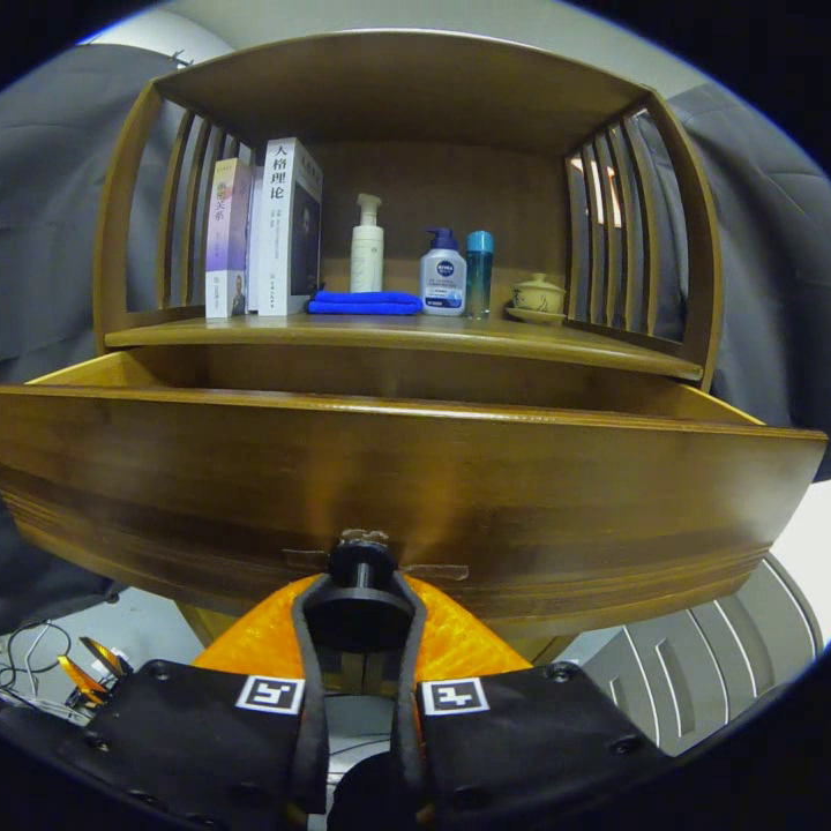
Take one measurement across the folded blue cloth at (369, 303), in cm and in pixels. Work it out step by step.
True span ~ 13.5 cm
Edges: (308, 302), (424, 304)
Apparent span = sqrt((424 - 308)**2 + (304 - 302)**2) = 116 px
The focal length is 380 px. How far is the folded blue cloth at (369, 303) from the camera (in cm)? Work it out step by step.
Depth = focal length * true span / apparent span = 380 * 13.5 / 116 = 44.2 cm
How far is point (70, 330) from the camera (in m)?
0.617
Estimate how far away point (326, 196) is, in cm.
50.4
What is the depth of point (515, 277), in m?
0.521
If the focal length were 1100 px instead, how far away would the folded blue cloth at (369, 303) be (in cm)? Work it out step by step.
Depth = focal length * true span / apparent span = 1100 * 13.5 / 116 = 128.0 cm
